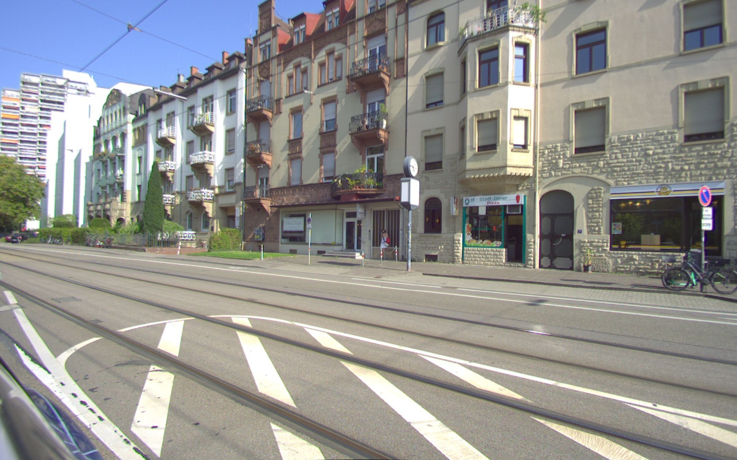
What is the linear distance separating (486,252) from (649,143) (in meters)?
7.96

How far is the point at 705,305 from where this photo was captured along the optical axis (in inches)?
394

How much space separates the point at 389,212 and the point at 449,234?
4.46 metres

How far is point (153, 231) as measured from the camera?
32.3 metres

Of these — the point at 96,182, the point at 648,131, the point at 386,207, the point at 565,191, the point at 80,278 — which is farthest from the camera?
the point at 96,182

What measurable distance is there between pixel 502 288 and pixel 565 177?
7.30 m

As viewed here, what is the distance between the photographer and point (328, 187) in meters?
26.6

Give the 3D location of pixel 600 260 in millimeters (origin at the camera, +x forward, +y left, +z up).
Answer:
(16260, -10108, -1298)

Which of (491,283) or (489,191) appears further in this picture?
(489,191)

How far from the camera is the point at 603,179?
53.6ft

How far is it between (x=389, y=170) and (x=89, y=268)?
1613 centimetres

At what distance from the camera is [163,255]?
97.7ft

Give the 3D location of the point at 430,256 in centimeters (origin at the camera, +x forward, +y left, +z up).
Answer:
(2146, -382, -152)

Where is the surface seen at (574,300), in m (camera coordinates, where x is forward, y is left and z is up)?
(10.62, -5.89, -1.95)

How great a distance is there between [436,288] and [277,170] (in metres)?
20.2

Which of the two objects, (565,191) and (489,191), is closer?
(565,191)

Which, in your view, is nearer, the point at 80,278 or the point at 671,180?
the point at 80,278

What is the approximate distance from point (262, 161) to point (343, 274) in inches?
643

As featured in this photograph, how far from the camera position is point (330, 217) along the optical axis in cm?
2641

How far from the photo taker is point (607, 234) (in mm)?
16219

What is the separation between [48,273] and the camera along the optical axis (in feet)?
47.5

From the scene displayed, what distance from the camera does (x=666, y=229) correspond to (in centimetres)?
1921

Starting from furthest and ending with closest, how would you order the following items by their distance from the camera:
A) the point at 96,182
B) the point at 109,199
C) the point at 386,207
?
the point at 96,182 → the point at 109,199 → the point at 386,207
